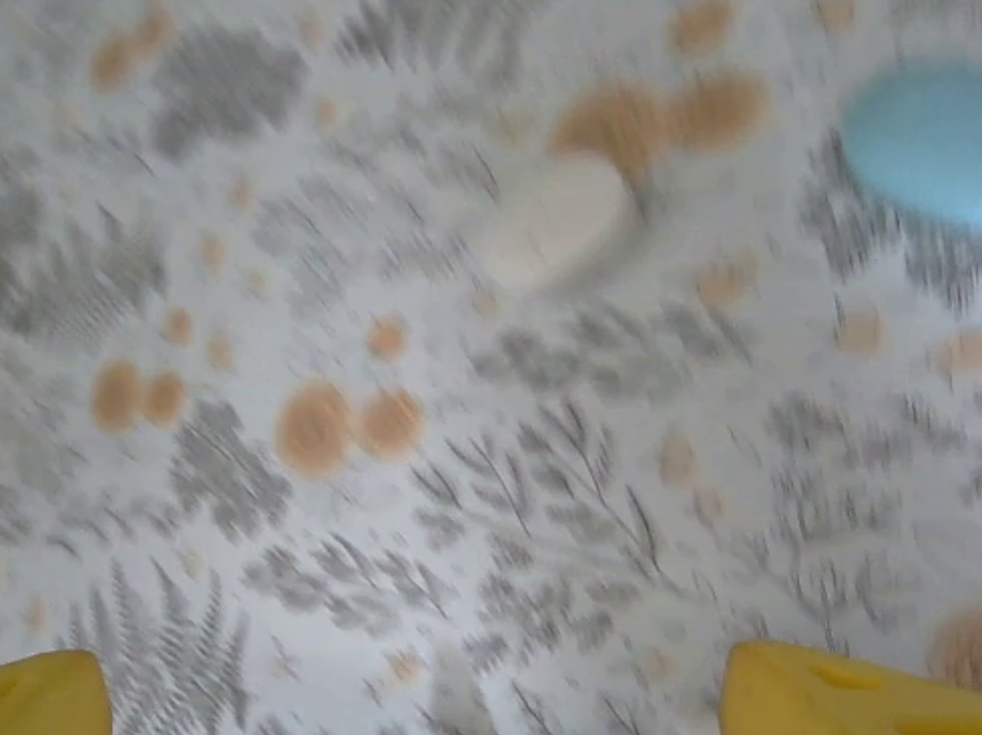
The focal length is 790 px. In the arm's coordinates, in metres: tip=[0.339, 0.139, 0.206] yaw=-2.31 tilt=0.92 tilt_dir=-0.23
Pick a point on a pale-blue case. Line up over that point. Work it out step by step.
Pale-blue case: at (954, 145)
Spot straight below the gripper: (738, 662)
Error right in the image ~ 0.084 m
Error up in the image ~ 0.138 m
Image right, in the arm's axes = (cos(yaw), sin(yaw)) = (cos(-2.31), sin(-2.31)) = (-0.674, -0.739)
Image up, in the arm's axes = (-sin(yaw), cos(yaw)) = (0.739, -0.674)
Move = error right * image right + error up * image up = 0.084 * (-0.674, -0.739) + 0.138 * (0.739, -0.674) = (0.045, -0.155) m
New position = tip + move = (0.339, 0.139) + (0.045, -0.155) = (0.384, -0.016) m
Length of the move = sqrt(0.045**2 + (-0.155)**2) = 0.161 m
Already lined up (within 0.02 m)? 0.161 >= 0.02, so no
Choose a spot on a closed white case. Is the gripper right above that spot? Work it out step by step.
Closed white case: at (557, 219)
Spot straight below the gripper: (738, 662)
Error right in the image ~ -0.034 m
Error up in the image ~ 0.152 m
Image right, in the arm's axes = (cos(yaw), sin(yaw)) = (cos(-2.31), sin(-2.31)) = (-0.674, -0.739)
Image up, in the arm's axes = (-sin(yaw), cos(yaw)) = (0.739, -0.674)
Move = error right * image right + error up * image up = -0.034 * (-0.674, -0.739) + 0.152 * (0.739, -0.674) = (0.135, -0.077) m
New position = tip + move = (0.339, 0.139) + (0.135, -0.077) = (0.474, 0.062) m
Length of the move = sqrt(0.135**2 + (-0.077)**2) = 0.155 m
Lined up (within 0.02 m)? 0.155 >= 0.02, so no
